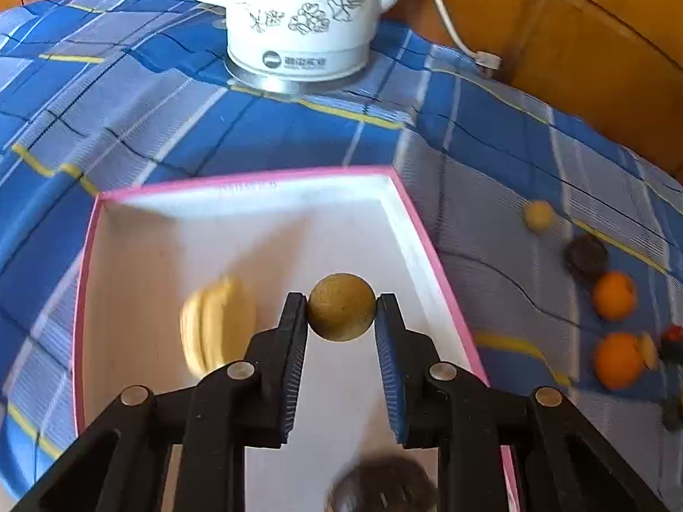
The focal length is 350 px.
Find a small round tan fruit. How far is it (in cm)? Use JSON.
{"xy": [340, 308], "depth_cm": 10.4}
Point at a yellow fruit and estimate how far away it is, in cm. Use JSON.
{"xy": [219, 325], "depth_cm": 14.4}
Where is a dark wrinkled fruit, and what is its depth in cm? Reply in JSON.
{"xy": [379, 499], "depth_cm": 10.2}
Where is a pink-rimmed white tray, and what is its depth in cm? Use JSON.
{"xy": [251, 179], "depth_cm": 20.1}
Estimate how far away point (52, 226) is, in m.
0.172
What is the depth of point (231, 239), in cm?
20.2
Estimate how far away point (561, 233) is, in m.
0.259
